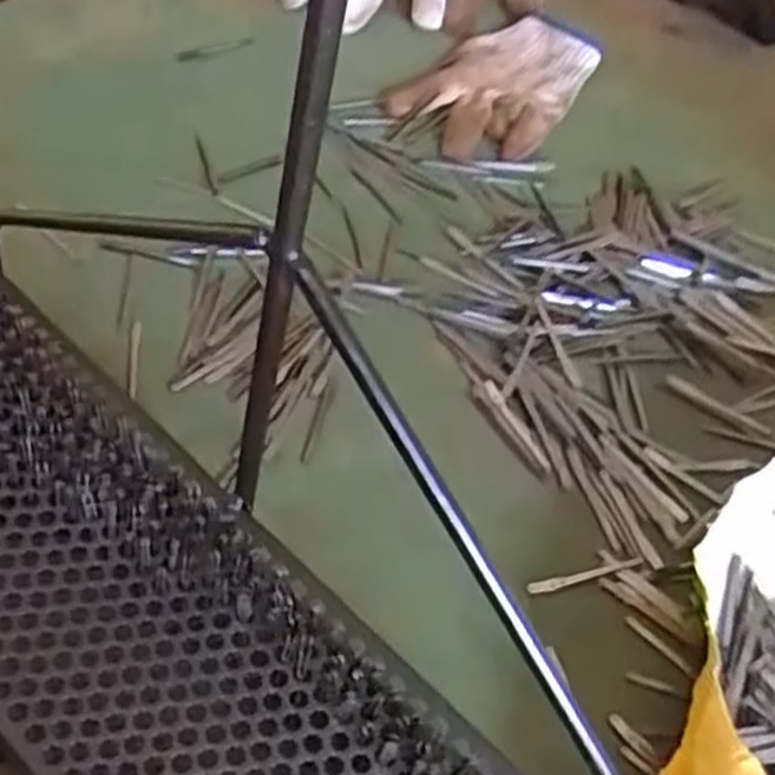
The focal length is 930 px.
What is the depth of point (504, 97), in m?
0.710
